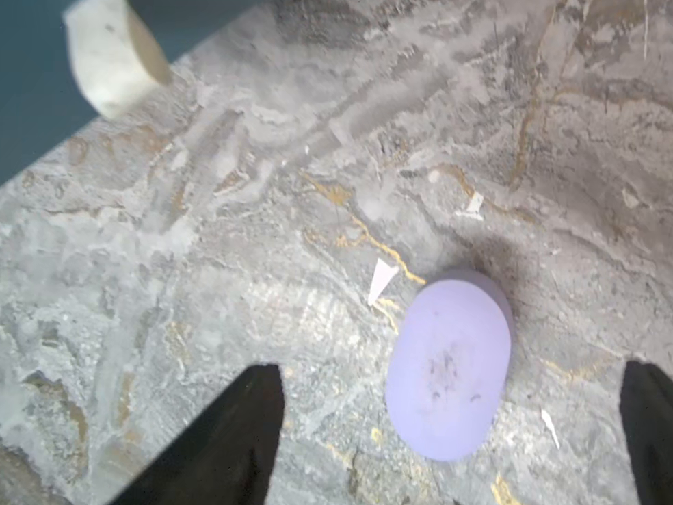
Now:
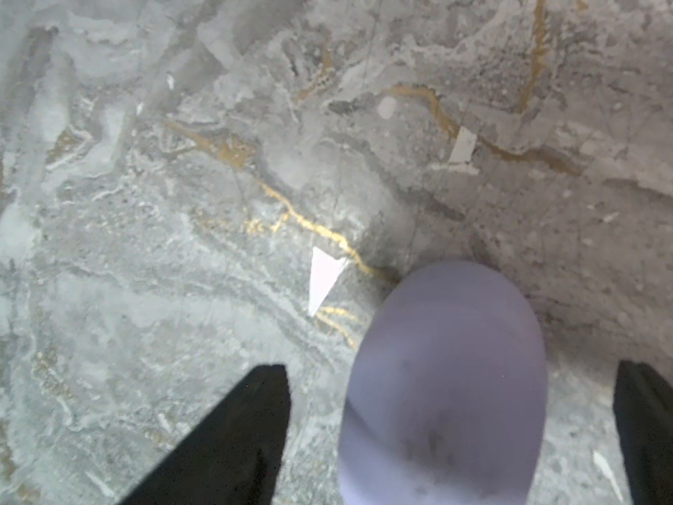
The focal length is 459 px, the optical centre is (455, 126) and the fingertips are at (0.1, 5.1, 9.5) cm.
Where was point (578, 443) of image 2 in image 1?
[532, 403]
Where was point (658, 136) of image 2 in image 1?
[583, 206]
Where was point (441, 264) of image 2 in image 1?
[456, 274]
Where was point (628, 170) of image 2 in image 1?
[567, 224]
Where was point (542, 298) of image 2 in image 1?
[515, 300]
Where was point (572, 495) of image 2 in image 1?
[527, 442]
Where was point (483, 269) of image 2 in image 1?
[482, 278]
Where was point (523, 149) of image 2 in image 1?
[509, 207]
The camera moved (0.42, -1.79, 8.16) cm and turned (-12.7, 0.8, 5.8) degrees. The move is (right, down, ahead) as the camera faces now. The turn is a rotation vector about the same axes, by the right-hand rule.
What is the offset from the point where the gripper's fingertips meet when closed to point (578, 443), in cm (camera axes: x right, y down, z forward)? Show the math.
In image 1: (532, 403)
Lens distortion: small
With the camera's turn undone = (532, 403) rotated by (12.7, -0.8, -5.8) degrees = (538, 271)
Parallax in y = 271 − 443 = -172 px
Pixels from centre = 271 − 126 = 145 px
Depth = (focal length × move down − pixels from centre × move ahead) ÷ parallax = (459 × (-1.79) − 145 × 8.16) ÷ (-172) = (-821.61 − 1183.2) ÷ (-172) = -2004.81 ÷ (-172) = 11.7 cm
Right of the camera ≈ 3.1 cm
Down from the camera ≈ 7.6 cm
From the fingertips = (right, down, depth) − fingertips = (3.1, 7.6, 11.7) − (0.1, 5.1, 9.5) = (3.0, 2.5, 2.2) cm
Would the fingertips close on that exact spot? no
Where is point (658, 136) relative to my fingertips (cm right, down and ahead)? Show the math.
In image 1: (583, 206)
Lens distortion: small
With the camera's turn undone = (583, 206) rotated by (12.7, -0.8, -5.8) degrees = (577, 91)
Parallax in x = 577 − 658 = -81 px
Pixels from centre = 577 − 455 = 122 px
Depth = (focal length × move right − pixels from centre × move ahead) ÷ parallax = (459 × 0.42 − 122 × 8.16) ÷ (-81) = (192.78 − 995.52) ÷ (-81) = -802.74 ÷ (-81) = 9.9 cm
Right of the camera = (x − centre x) × depth ÷ focal length = (658 − 455) × 9.9 ÷ 459 = 4.4 cm
Down from the camera = (y − centre y) × depth ÷ focal length = (136 − 126) × 9.9 ÷ 459 = 0.2 cm
From the fingertips = (right, down, depth) − fingertips = (4.4, 0.2, 9.9) − (0.1, 5.1, 9.5) = (4.3, -4.9, 0.4) cm
Would the fingertips close on that exact spot? no
